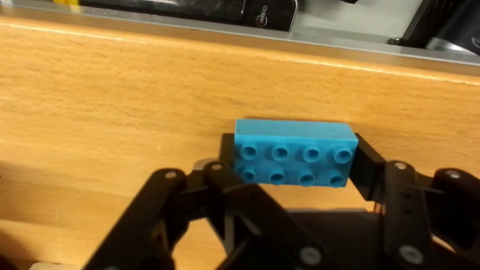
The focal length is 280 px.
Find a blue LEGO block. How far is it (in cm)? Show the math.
Position in the image: (295, 153)
Edge pixels: (234, 150), (354, 155)
Apparent span = √((354 − 234)² + (155 − 150)²) = 120 px
Real span ≈ 6.4 cm
Distance from the camera = focal length × real span ÷ apparent span = 280 × 6.4 ÷ 120 = 14.9 cm
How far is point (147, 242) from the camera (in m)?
0.078
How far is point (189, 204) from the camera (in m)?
0.114
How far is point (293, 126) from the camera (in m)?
0.155
